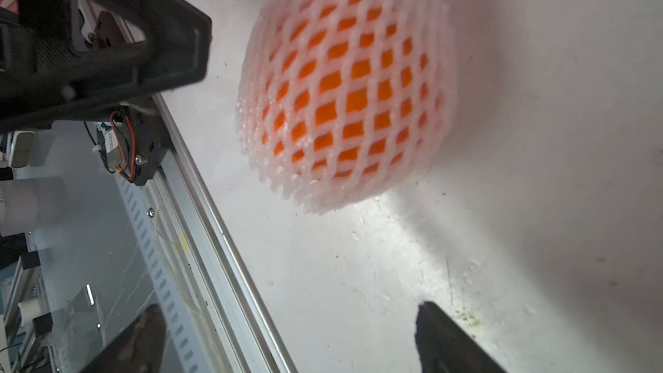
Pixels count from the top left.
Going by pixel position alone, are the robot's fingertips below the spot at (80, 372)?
no

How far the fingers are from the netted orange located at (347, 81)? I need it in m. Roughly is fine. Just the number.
0.07

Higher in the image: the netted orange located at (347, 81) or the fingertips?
the netted orange located at (347, 81)

